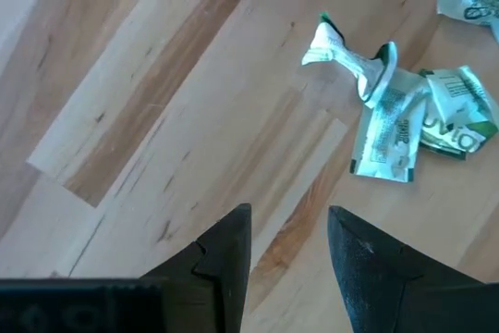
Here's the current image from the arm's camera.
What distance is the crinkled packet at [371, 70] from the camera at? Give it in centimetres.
15
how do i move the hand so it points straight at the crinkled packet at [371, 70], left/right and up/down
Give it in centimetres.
right by 4 and up by 5
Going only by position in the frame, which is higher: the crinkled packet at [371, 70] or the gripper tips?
the crinkled packet at [371, 70]
